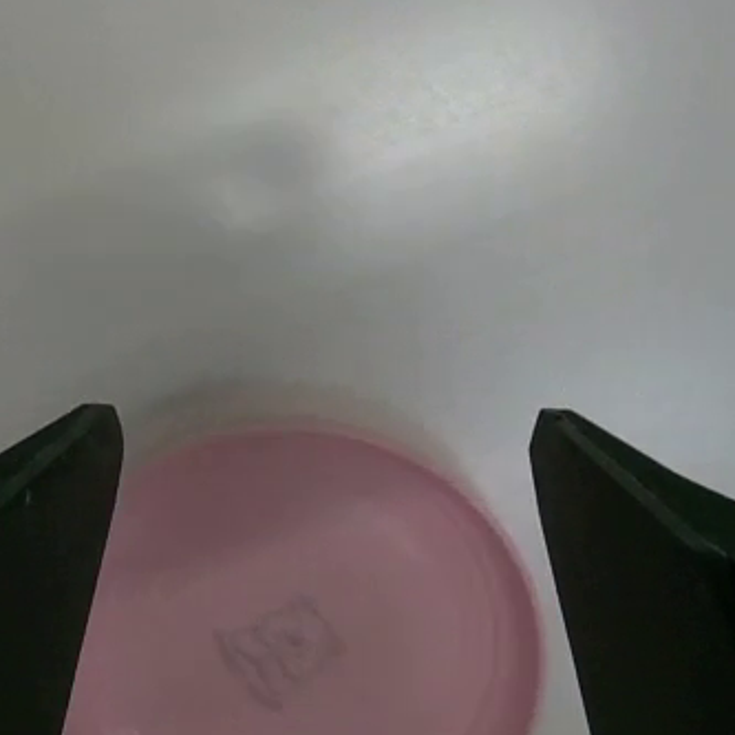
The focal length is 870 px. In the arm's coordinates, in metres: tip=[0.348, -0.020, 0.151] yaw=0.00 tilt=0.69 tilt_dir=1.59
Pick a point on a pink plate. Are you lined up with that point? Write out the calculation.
Pink plate: at (310, 643)
Where the gripper would land if lowered straight down: (330, 278)
Error right in the picture ~ -0.009 m
Error up in the picture ~ -0.147 m
Picture right, in the arm's axes = (cos(yaw), sin(yaw)) = (cos(0.00), sin(0.00)) = (1.000, 0.000)
Picture up, in the arm's axes = (-sin(yaw), cos(yaw)) = (0.000, 1.000)
Move = error right * picture right + error up * picture up = -0.009 * (1.000, 0.000) + (-0.147) * (0.000, 1.000) = (-0.009, -0.147) m
Goal = tip + move = (0.348, -0.020) + (-0.009, -0.147) = (0.339, -0.167) m
Distance to move = sqrt((-0.009)**2 + (-0.147)**2) = 0.147 m
Lined up (within 0.02 m)? 0.147 >= 0.02, so no
